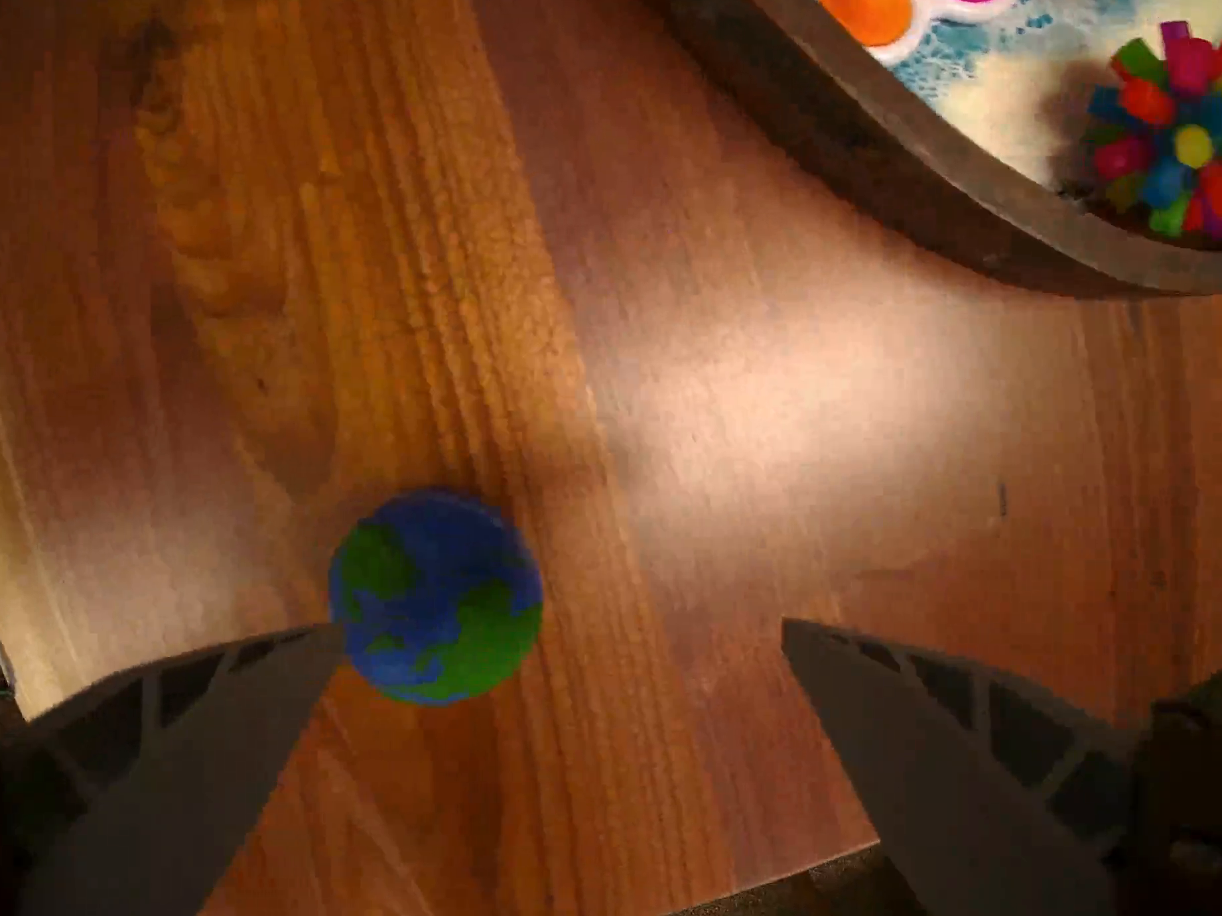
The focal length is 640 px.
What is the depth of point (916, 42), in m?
0.193
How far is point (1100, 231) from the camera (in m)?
0.175
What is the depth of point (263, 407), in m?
0.223
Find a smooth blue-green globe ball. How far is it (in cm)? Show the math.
Location: (436, 598)
Endpoints: (395, 499), (478, 694)
Span in the image = √((478 - 395)² + (694 - 499)²) = 212 px
Real span ≈ 6.1 cm
Depth = focal length × real span / span in the image = 640 × 6.1 / 212 = 18.4 cm
